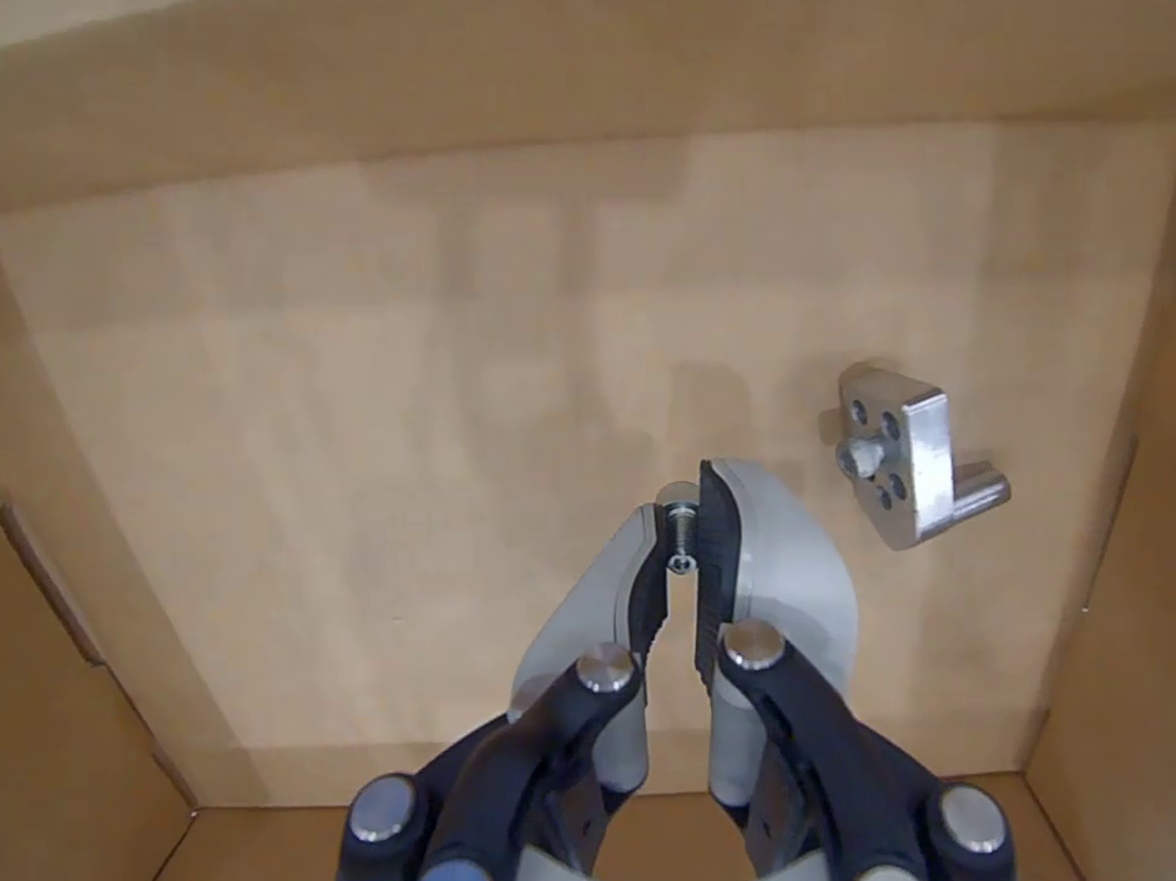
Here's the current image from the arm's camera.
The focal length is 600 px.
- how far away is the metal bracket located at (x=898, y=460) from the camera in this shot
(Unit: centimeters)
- about 13.0cm
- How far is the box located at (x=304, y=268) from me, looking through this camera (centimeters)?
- about 12.5cm
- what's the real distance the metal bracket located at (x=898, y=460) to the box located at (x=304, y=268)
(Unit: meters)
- about 0.136m
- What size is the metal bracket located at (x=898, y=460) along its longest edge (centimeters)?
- about 4.0cm
